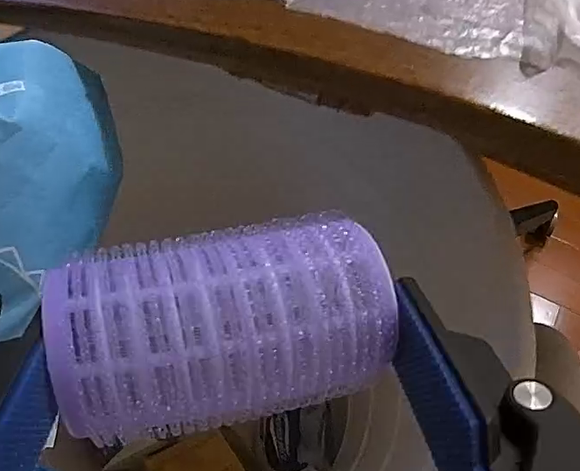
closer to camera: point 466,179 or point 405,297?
Point 405,297.
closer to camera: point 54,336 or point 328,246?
Point 54,336.
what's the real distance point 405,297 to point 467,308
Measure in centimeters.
5.4 cm.
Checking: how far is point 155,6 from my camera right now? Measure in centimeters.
15.4 cm.
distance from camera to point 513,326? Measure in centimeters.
14.3 cm.
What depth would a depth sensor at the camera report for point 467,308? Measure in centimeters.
15.6 cm.
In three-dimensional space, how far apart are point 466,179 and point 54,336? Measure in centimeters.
12.1 cm.
